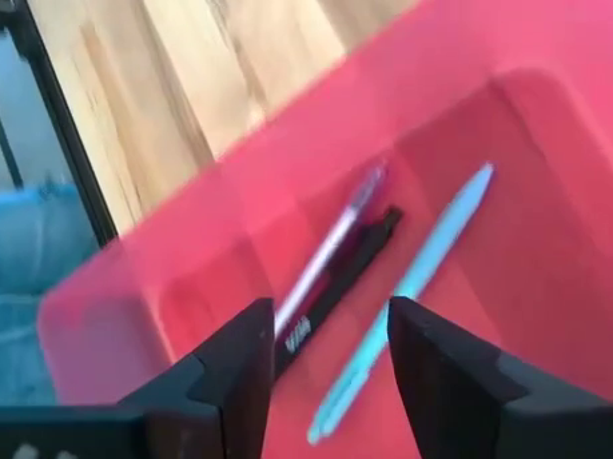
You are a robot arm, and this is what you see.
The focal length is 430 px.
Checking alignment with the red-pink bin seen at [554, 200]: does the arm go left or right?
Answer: Right.
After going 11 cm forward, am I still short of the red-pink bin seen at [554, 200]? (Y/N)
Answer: N.
